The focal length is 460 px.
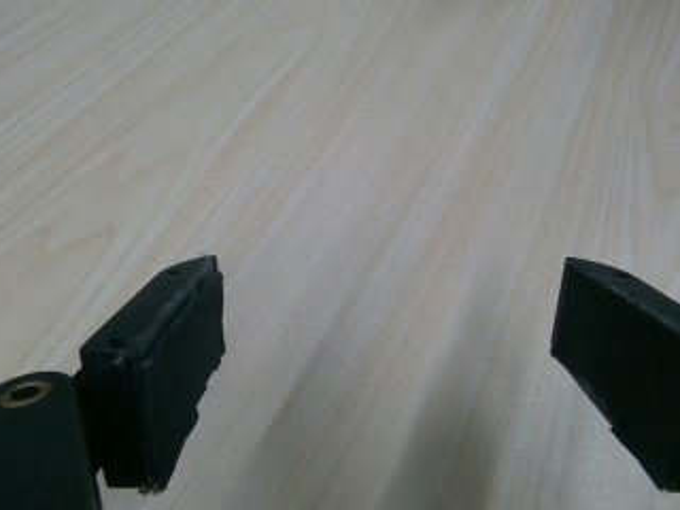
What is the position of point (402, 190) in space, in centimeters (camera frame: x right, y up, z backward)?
(2.2, 2.3, -16.3)

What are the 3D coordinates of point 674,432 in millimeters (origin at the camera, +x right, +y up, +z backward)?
(46, -24, -62)

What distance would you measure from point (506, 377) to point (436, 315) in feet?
0.084

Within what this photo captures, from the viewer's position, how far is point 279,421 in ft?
0.403

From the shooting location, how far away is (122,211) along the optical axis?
16.3 centimetres

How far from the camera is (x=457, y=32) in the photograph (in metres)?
0.211

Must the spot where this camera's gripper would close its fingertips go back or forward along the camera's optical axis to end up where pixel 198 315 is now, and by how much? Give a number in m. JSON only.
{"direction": "back", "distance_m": 0.031}

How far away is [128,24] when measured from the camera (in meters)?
0.224

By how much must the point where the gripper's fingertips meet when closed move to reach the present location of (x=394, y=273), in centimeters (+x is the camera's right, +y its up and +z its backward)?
(0.5, 0.1, -3.3)

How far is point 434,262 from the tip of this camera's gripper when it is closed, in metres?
0.039

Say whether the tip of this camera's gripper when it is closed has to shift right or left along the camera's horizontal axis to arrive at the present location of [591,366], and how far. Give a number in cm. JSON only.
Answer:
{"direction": "right", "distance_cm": 3.2}

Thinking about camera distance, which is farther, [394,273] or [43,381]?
[394,273]

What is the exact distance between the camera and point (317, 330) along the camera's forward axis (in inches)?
5.37

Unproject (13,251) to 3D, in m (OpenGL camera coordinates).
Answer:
(-0.110, 0.001, -0.156)

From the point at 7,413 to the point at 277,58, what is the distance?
183mm

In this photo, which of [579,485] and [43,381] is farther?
[579,485]

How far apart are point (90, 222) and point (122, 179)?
0.020 m

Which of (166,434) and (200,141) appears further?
(200,141)

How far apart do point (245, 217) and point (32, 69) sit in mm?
138

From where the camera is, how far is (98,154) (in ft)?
0.587

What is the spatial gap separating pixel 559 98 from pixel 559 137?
0.023 meters

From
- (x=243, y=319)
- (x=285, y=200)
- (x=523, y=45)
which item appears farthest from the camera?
(x=523, y=45)

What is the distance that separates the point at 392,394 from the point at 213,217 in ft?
0.278

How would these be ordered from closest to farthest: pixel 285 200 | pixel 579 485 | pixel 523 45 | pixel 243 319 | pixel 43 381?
pixel 43 381, pixel 579 485, pixel 243 319, pixel 285 200, pixel 523 45

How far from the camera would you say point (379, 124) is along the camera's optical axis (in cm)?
18.1

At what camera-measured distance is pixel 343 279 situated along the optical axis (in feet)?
0.476

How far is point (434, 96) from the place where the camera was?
7.43 inches
